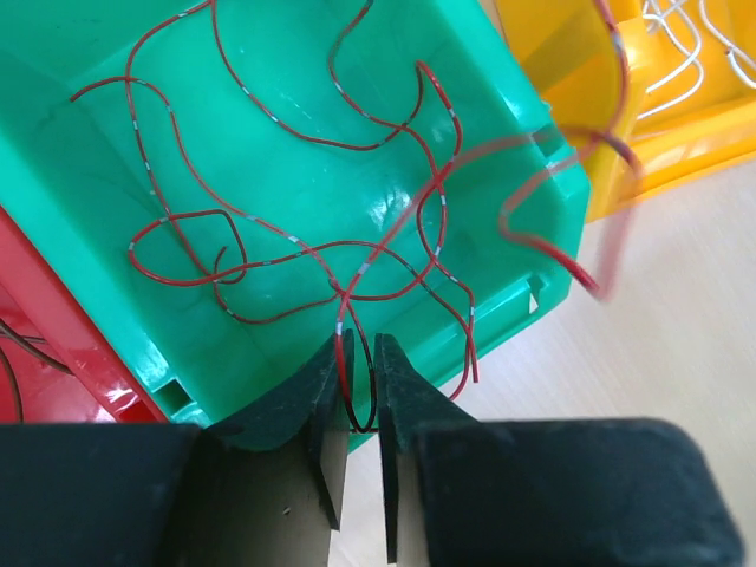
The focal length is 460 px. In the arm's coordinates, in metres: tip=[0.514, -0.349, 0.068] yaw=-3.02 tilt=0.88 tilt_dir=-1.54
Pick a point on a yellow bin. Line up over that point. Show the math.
Yellow bin: pixel (558, 40)
Where the gripper would land: (357, 329)
Gap right in the picture ~ 0.059 m
Gap up in the picture ~ 0.092 m
Picture right, in the arm's axes = (cos(yaw), sin(yaw)) = (cos(-3.02), sin(-3.02)) = (-0.993, -0.121)
Picture up, in the arm's axes = (-sin(yaw), cos(yaw)) = (0.121, -0.993)
Move = gap right * picture right + gap up * picture up = 0.059 * (-0.993, -0.121) + 0.092 * (0.121, -0.993) = (-0.047, -0.098) m
Goal = tip + move = (0.514, -0.349) + (-0.047, -0.098) = (0.467, -0.447) m
Length of the move = sqrt((-0.047)**2 + (-0.098)**2) = 0.109 m
Lined up already (within 0.02 m)? 0.109 >= 0.02, so no
